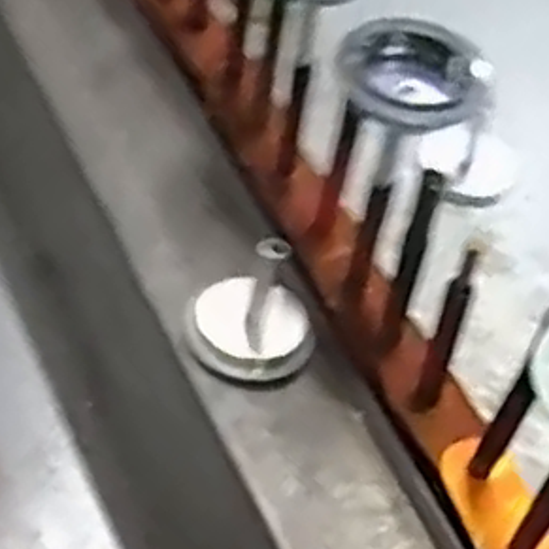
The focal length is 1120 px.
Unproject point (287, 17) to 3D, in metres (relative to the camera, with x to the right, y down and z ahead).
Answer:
(0.008, -0.158, 0.729)

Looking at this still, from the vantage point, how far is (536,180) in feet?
2.777

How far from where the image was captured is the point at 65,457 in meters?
0.837

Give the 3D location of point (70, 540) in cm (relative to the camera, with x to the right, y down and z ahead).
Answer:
(-15.0, 19.4, 79.9)

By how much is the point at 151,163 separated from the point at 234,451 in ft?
0.805

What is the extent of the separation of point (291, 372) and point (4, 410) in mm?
268

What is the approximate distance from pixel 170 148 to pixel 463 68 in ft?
0.886

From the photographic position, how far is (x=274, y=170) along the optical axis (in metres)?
0.786

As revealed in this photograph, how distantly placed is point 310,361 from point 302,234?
9.1 cm

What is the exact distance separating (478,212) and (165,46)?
0.273 metres

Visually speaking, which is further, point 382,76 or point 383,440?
point 383,440

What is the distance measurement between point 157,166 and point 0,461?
249mm

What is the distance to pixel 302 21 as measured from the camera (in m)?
0.717

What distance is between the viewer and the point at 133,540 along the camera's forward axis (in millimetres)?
792

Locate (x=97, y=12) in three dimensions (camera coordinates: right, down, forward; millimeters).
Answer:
(-136, -198, 893)

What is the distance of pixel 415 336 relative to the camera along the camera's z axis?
0.708m

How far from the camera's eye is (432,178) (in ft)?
1.995

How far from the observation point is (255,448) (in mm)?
659

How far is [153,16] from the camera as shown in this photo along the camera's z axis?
35.32 inches

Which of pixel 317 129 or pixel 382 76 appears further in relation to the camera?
pixel 317 129
